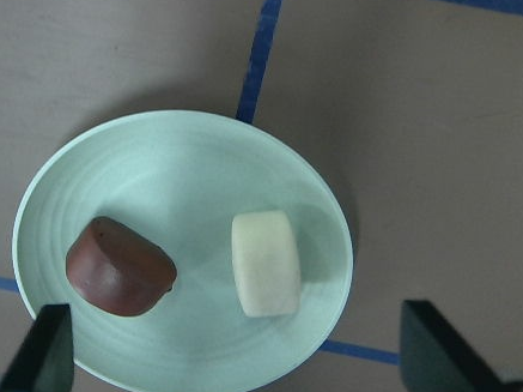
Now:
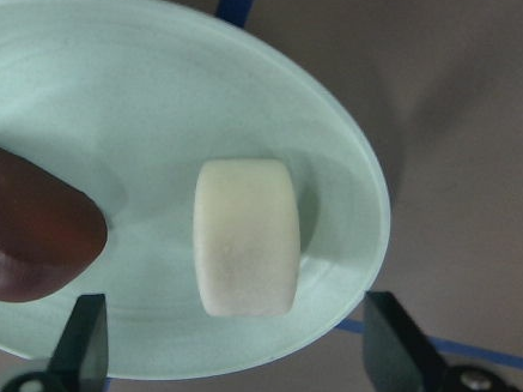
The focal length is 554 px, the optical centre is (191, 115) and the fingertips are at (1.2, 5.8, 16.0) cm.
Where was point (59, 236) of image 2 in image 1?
[150, 265]
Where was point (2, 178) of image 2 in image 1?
[114, 231]
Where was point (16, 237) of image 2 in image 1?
[126, 261]
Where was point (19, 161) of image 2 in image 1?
[121, 225]
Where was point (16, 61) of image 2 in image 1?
[123, 160]
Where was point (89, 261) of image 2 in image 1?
[167, 288]
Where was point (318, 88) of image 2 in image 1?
[300, 158]
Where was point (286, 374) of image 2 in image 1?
out of view
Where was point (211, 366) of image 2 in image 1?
[251, 381]
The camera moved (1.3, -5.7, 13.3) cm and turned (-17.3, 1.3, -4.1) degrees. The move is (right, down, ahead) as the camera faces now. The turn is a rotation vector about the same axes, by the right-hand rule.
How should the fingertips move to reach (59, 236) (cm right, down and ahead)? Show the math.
In image 1: (150, 265)
Lens distortion: small
Without the rotation = (150, 265) rotated by (17.3, -1.3, 4.1) degrees = (134, 91)
Shift in y = 91 − 236 = -145 px
Pixels from centre = 91 − 115 = -24 px
Depth = (focal length × move down − pixels from centre × move ahead) / shift = (554 × (-5.7) − (-24) × 13.3) / (-145) = (-3157.8 − (-319.2)) / (-145) = -2838.6 / (-145) = 19.6 cm
Right of the camera = (x − centre x) × depth / focal length = (59 − 191) × 19.6 / 554 = -4.7 cm
Down from the camera = (y − centre y) × depth / focal length = (236 − 115) × 19.6 / 554 = 4.3 cm
Offset = (right, down, depth) − fingertips = (-4.7, 4.3, 19.6) − (1.2, 5.8, 16.0) = (-5.9, -1.5, 3.6) cm
Would the fingertips close on that exact spot? no
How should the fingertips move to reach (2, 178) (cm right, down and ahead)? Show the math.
In image 1: (114, 231)
Lens distortion: small
Without the rotation = (114, 231) rotated by (17.3, -1.3, 4.1) degrees = (100, 56)
Shift in y = 56 − 178 = -122 px
Pixels from centre = 56 − 115 = -59 px
Depth = (focal length × move down − pixels from centre × move ahead) / shift = (554 × (-5.7) − (-59) × 13.3) / (-122) = (-3157.8 − (-784.7)) / (-122) = -2373.1 / (-122) = 19.5 cm
Right of the camera = (x − centre x) × depth / focal length = (2 − 191) × 19.5 / 554 = -6.7 cm
Down from the camera = (y − centre y) × depth / focal length = (178 − 115) × 19.5 / 554 = 2.2 cm
Offset = (right, down, depth) − fingertips = (-6.7, 2.2, 19.5) − (1.2, 5.8, 16.0) = (-7.9, -3.6, 3.5) cm
Would the fingertips close on that exact spot? no
